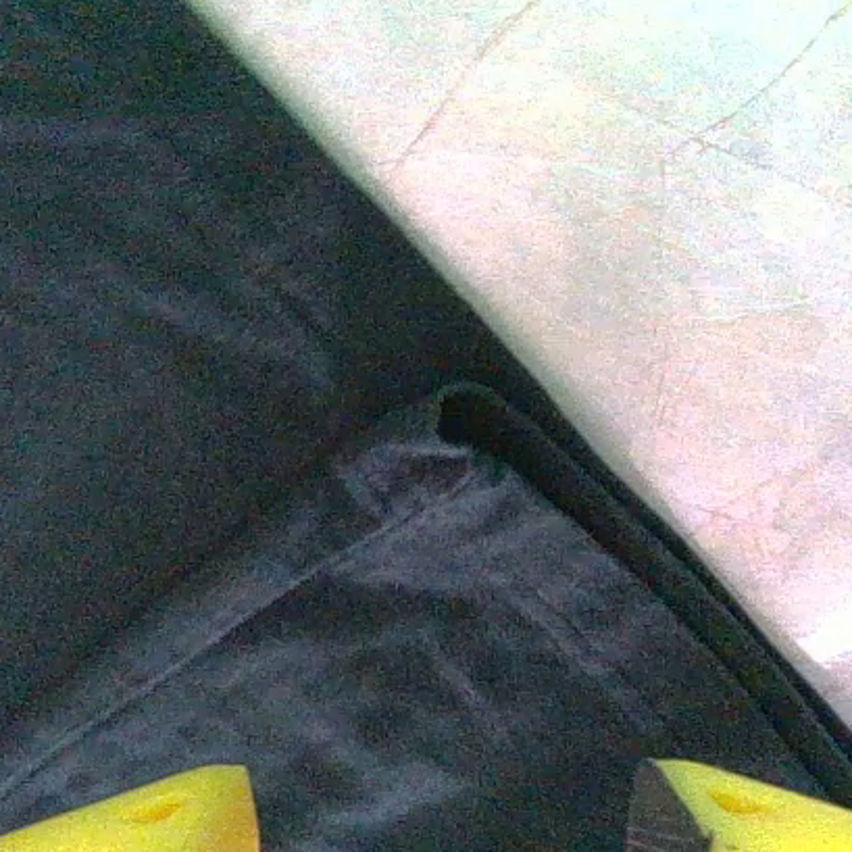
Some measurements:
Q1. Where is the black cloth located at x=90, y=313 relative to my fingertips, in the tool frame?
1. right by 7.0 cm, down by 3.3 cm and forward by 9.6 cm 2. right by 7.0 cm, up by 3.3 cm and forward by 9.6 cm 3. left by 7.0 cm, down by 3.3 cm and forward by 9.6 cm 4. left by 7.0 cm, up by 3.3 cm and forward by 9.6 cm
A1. 4.

